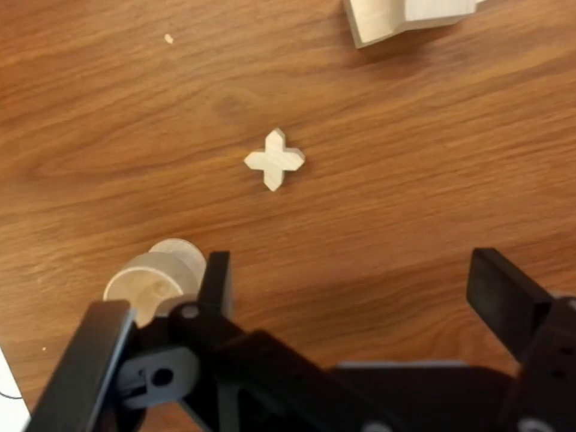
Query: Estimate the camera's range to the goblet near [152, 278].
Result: ~23.5 centimetres.
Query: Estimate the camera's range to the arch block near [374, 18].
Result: ~20.7 centimetres.
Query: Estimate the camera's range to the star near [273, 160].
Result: ~25.8 centimetres.
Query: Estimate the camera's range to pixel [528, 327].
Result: ~12.8 centimetres.
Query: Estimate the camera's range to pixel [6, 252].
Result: ~29.9 centimetres.
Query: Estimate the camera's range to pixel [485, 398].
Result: ~8.9 centimetres.
